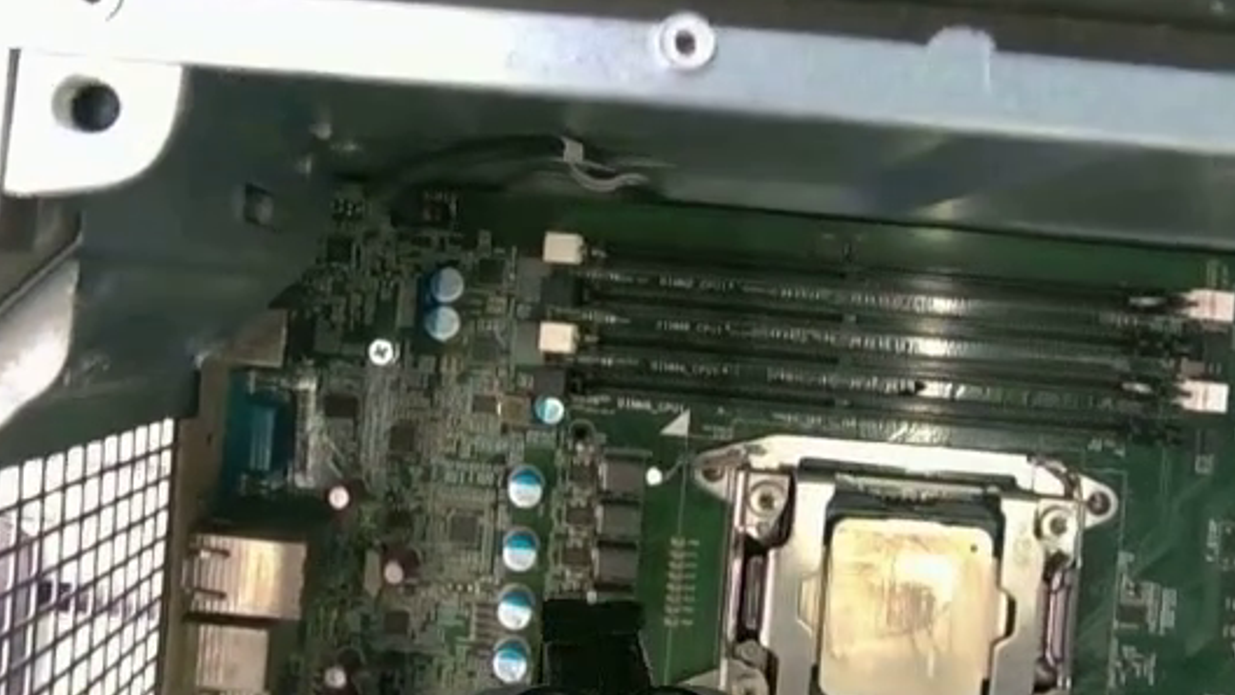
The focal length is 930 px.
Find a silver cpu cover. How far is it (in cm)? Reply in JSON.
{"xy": [901, 576], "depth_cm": 21.6}
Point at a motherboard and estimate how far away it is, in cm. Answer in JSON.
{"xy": [943, 478], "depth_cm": 22.2}
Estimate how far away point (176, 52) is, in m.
0.08
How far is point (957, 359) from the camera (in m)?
0.22
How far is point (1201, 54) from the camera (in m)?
0.08
